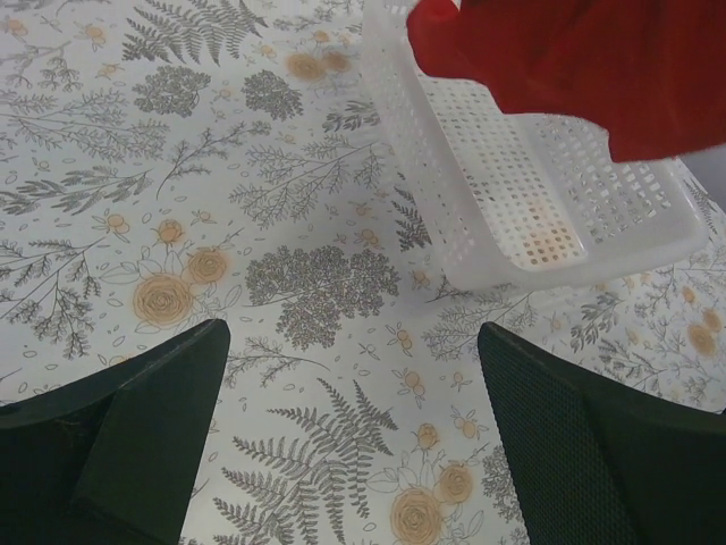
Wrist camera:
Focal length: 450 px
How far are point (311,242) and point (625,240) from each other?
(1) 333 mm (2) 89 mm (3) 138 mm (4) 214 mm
1

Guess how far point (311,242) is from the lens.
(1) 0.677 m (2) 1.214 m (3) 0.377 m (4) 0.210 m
3

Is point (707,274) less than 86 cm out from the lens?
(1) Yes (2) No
1

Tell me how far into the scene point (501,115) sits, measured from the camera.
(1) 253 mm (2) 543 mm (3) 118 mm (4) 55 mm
2

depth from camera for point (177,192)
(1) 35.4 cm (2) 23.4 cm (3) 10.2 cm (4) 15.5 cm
1

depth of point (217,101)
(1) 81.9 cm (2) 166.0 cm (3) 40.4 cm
3

